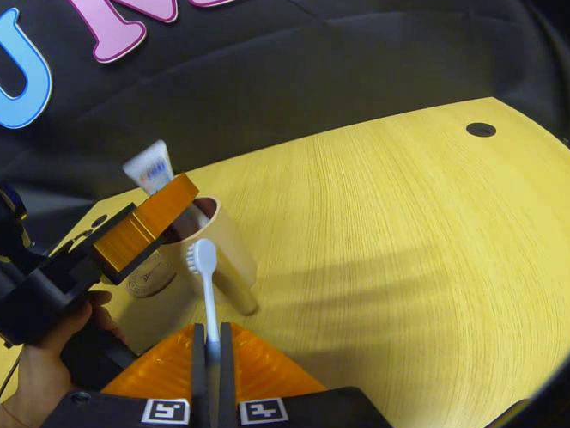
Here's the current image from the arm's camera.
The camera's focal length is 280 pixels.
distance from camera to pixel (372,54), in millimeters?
366

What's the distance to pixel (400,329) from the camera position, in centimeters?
19.0

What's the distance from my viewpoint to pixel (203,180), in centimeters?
53.9

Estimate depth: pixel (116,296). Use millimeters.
329

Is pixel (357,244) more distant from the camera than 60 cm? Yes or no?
no

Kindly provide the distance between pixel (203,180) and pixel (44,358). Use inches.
19.0

